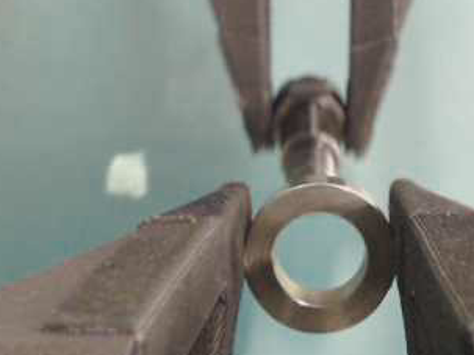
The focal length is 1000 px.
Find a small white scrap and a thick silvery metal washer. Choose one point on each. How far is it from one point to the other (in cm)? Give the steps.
Small white scrap: at (127, 172), depth ≈ 31.8 cm
Thick silvery metal washer: at (321, 255), depth ≈ 31.6 cm
Gap in the image plane ≈ 6.7 cm
Depth gap = 31.8 - 31.6 = 0.2 cm
Distance = √(gap in the image plane² + depth gap²) = √(6.7² + 0.2²) = 6.7 cm
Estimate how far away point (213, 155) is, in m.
0.330
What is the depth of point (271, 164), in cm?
33.1
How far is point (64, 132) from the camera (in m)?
0.323
